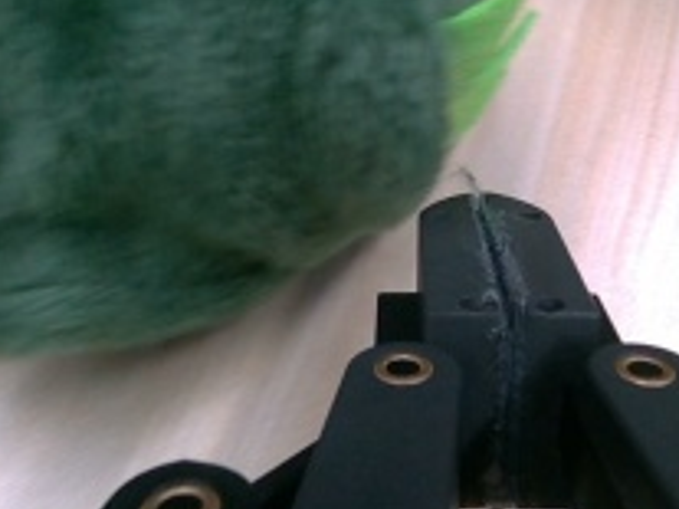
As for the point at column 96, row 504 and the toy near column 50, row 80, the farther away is the point at column 96, row 504.
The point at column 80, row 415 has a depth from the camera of 133 mm.
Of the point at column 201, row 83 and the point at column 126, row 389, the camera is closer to the point at column 201, row 83.
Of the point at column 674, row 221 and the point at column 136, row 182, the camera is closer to the point at column 136, row 182.
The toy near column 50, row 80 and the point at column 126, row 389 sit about 58 mm from each other.
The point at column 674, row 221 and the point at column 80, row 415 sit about 125 mm from each other.
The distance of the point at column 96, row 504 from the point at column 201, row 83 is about 75 mm.
